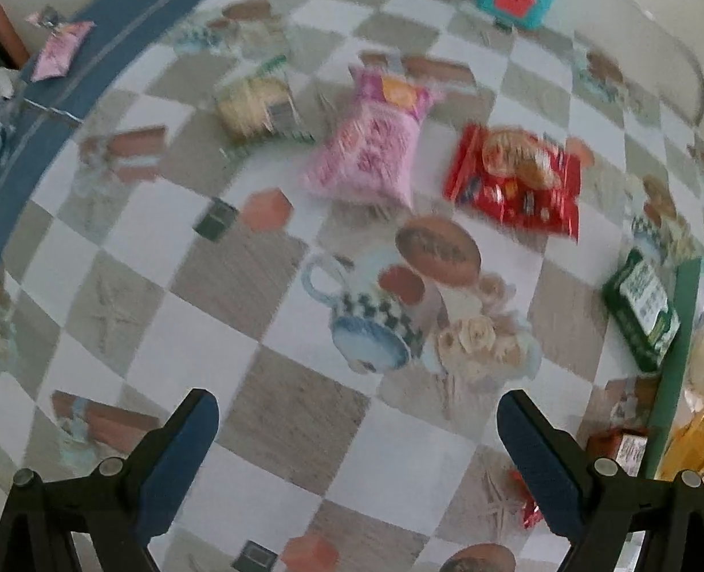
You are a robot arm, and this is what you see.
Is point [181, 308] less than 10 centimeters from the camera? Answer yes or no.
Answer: No
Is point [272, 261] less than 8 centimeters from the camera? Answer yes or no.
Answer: No
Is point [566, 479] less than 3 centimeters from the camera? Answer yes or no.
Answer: No
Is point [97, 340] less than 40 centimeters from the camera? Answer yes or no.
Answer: Yes
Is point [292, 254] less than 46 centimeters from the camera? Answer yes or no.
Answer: Yes
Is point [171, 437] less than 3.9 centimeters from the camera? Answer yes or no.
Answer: No
